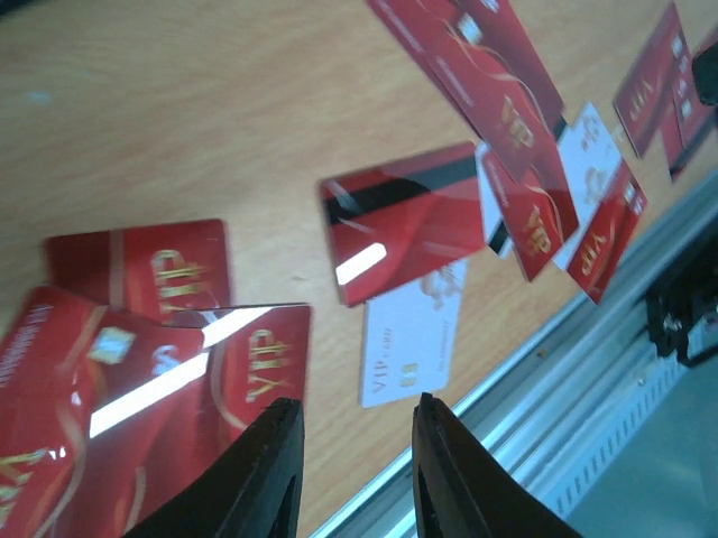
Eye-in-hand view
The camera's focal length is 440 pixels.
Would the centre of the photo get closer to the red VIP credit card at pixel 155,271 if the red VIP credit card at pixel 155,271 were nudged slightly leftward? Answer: no
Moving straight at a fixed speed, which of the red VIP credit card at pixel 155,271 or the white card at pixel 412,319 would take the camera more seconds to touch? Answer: the white card
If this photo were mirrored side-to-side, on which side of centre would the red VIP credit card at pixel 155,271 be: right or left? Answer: right
